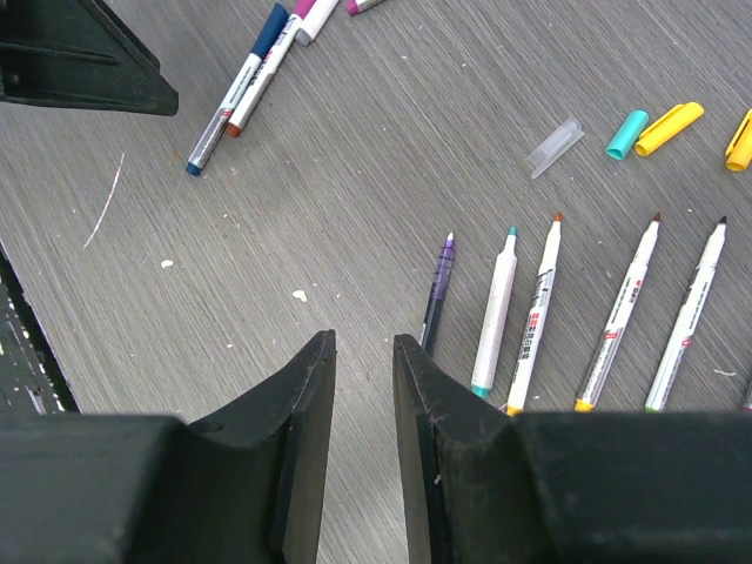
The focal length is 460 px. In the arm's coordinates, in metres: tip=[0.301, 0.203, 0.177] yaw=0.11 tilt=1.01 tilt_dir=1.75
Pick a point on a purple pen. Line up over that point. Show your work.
Purple pen: pixel (442, 273)
Where the gripper would land: (396, 346)
Offset right in the image ≈ 0.031 m
Offset up in the image ≈ 0.048 m
Image right, in the arm's axes = (cos(yaw), sin(yaw)) = (cos(0.11), sin(0.11)) = (0.994, 0.110)
Image up, in the arm's axes = (-sin(yaw), cos(yaw)) = (-0.110, 0.994)
Move = offset right × image right + offset up × image up = 0.031 × (0.994, 0.110) + 0.048 × (-0.110, 0.994) = (0.026, 0.051) m
Target = tip + move = (0.301, 0.203) + (0.026, 0.051) = (0.327, 0.254) m
Distance to move = √(0.026² + 0.051²) = 0.057 m
Already lined up (within 0.02 m)? 0.057 ≥ 0.02, so no
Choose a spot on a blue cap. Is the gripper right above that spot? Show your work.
Blue cap: pixel (275, 22)
Where the gripper would land: (396, 346)
Offset right in the image ≈ -0.085 m
Offset up in the image ≈ 0.235 m
Image right, in the arm's axes = (cos(yaw), sin(yaw)) = (cos(0.11), sin(0.11)) = (0.994, 0.110)
Image up, in the arm's axes = (-sin(yaw), cos(yaw)) = (-0.110, 0.994)
Move = offset right × image right + offset up × image up = -0.085 × (0.994, 0.110) + 0.235 × (-0.110, 0.994) = (-0.110, 0.224) m
Target = tip + move = (0.301, 0.203) + (-0.110, 0.224) = (0.191, 0.427) m
Distance to move = √((-0.110)² + 0.224²) = 0.250 m
Lined up (within 0.02 m)? 0.250 ≥ 0.02, so no
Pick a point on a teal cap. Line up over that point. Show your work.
Teal cap: pixel (636, 122)
Where the gripper would land: (396, 346)
Offset right in the image ≈ 0.155 m
Offset up in the image ≈ 0.140 m
Image right, in the arm's axes = (cos(yaw), sin(yaw)) = (cos(0.11), sin(0.11)) = (0.994, 0.110)
Image up, in the arm's axes = (-sin(yaw), cos(yaw)) = (-0.110, 0.994)
Move = offset right × image right + offset up × image up = 0.155 × (0.994, 0.110) + 0.140 × (-0.110, 0.994) = (0.139, 0.156) m
Target = tip + move = (0.301, 0.203) + (0.139, 0.156) = (0.440, 0.359) m
Distance to move = √(0.139² + 0.156²) = 0.209 m
Already lined up (within 0.02 m)? 0.209 ≥ 0.02, so no
